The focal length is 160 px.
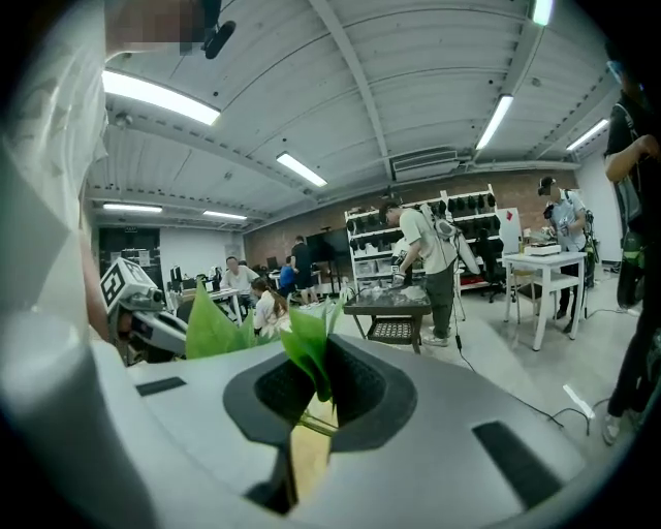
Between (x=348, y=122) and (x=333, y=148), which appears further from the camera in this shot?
(x=333, y=148)

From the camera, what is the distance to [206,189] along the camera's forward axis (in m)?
2.715

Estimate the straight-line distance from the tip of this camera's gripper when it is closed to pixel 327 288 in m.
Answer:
3.995

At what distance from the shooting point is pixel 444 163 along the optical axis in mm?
2368

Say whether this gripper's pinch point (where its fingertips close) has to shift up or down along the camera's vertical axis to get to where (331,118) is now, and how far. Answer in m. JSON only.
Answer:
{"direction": "up", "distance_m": 1.968}

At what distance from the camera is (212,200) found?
3.294 metres

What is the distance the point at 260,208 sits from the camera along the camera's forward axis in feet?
14.735

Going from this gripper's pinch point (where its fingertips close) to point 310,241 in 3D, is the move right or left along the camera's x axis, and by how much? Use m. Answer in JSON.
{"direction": "left", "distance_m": 0.471}

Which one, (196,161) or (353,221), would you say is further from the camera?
(353,221)

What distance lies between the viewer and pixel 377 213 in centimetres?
295.7

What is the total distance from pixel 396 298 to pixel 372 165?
295.3cm

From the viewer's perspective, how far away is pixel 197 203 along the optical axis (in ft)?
9.988

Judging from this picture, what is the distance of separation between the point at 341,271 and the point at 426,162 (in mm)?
2990

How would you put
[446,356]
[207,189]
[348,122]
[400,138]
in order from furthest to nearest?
[207,189], [400,138], [348,122], [446,356]

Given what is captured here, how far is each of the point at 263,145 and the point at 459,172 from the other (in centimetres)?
386.2

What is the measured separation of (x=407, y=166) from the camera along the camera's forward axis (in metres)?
2.601

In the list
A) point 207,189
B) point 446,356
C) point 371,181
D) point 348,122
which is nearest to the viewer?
point 446,356

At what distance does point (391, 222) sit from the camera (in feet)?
5.050

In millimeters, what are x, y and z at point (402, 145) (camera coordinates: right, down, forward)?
(1330, -2079, 2288)

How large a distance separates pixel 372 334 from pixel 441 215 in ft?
8.338

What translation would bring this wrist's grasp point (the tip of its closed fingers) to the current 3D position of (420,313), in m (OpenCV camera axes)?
(0.601, 0.290, 0.786)

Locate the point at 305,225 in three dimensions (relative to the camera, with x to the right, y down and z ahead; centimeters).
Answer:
(-67.3, -99.6, 440.6)

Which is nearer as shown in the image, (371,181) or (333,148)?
(333,148)

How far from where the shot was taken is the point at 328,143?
2199 millimetres

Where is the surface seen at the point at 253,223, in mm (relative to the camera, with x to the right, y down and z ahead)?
(-2622, -1282, 5086)

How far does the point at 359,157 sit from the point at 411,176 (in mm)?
1260

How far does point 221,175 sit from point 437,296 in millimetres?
3807
